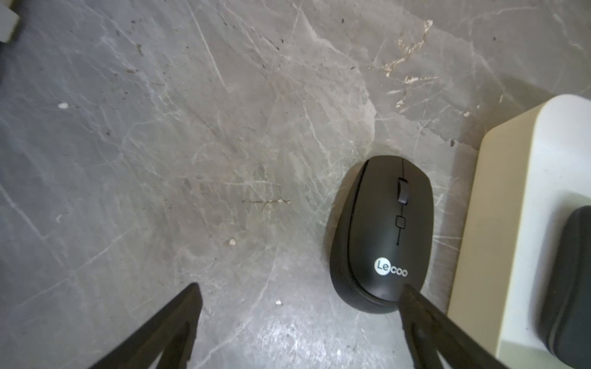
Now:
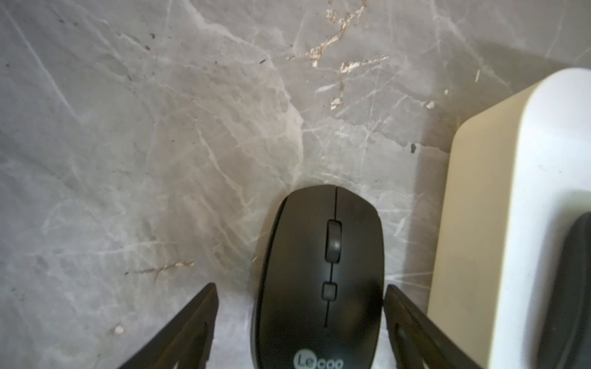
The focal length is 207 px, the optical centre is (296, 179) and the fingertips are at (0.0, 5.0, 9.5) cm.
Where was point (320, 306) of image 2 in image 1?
[394, 231]
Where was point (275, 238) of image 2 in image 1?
[361, 184]
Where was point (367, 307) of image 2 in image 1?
[424, 239]
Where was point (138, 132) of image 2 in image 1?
[264, 103]
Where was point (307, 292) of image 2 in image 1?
[385, 221]
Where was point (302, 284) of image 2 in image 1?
[381, 215]
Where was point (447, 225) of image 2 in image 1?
[475, 201]
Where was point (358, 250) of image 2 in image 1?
[418, 201]
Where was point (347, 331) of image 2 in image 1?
[411, 250]
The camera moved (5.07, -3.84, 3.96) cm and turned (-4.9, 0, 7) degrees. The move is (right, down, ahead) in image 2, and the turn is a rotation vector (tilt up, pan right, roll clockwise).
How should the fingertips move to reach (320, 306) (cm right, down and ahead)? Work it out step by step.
Same point in image 1: (394, 231)
Lens distortion: small
With the camera's turn undone = (394, 231) rotated by (4.9, 0, -7) degrees = (397, 201)
Parallax in y = 201 - 306 = -105 px
Pixels from centre = 201 - 179 = 22 px
Depth = (focal length * move down - pixels from centre * move ahead) / parallax = (207 * (-3.84) - 22 * 3.96) / (-105) = (-794.88 - 87.12) / (-105) = -882 / (-105) = 8.4 cm
Right of the camera ≈ 1.0 cm
Down from the camera ≈ 4.9 cm
From the fingertips = (right, down, depth) - fingertips = (1.0, 4.9, 8.4) - (0.0, 5.0, 9.5) = (1.0, -0.1, -1.1) cm
Between the fingers? yes
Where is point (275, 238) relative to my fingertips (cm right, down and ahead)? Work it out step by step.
Same point in image 1: (361, 184)
Lens distortion: small
With the camera's turn undone = (361, 184) rotated by (4.9, 0, -7) degrees = (360, 158)
Parallax in x = 360 - 275 = 85 px
Pixels from centre = 360 - 296 = 64 px
Depth = (focal length * move right - pixels from centre * move ahead) / parallax = (207 * 5.07 - 64 * 3.96) / 85 = (1049.49 - 253.44) / 85 = 796.05 / 85 = 9.4 cm
Right of the camera ≈ -1.0 cm
Down from the camera ≈ 2.5 cm
From the fingertips = (right, down, depth) - fingertips = (-1.0, 2.5, 9.4) - (0.0, 5.0, 9.5) = (-1.0, -2.5, -0.1) cm
Between the fingers? no
